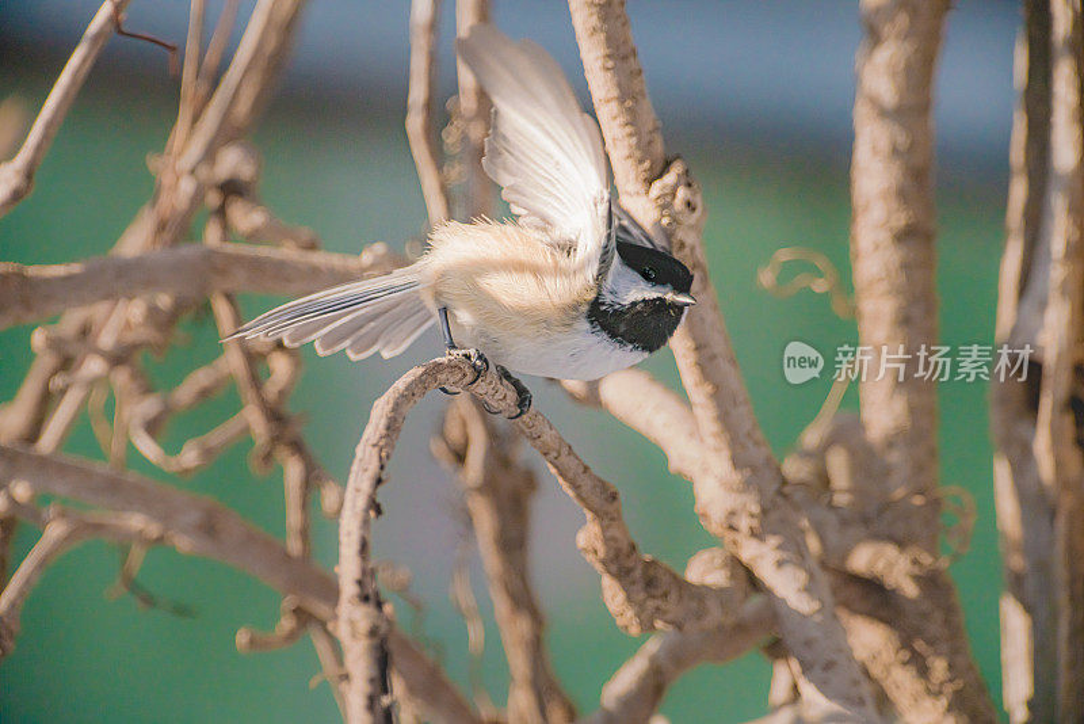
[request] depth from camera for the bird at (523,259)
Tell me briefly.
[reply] The bird at (523,259) appears at a camera distance of 13.8 in.
